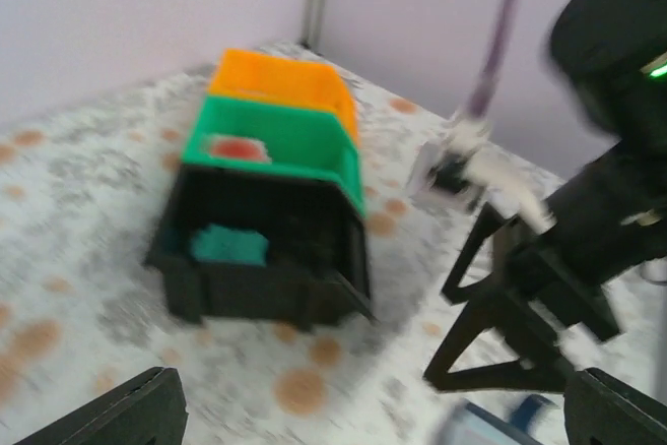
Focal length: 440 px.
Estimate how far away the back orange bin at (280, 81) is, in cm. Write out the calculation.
Physical size ≈ 17.7 cm
Edges: (220, 63), (354, 108)
Size in the image = √((354 − 220)² + (108 − 63)²) = 141 px
Distance from the camera = focal length × physical size ÷ size in the image = 440 × 17.7 ÷ 141 = 55.2 cm
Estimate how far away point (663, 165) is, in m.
0.197
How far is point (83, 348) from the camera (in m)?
0.331
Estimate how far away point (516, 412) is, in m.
0.368
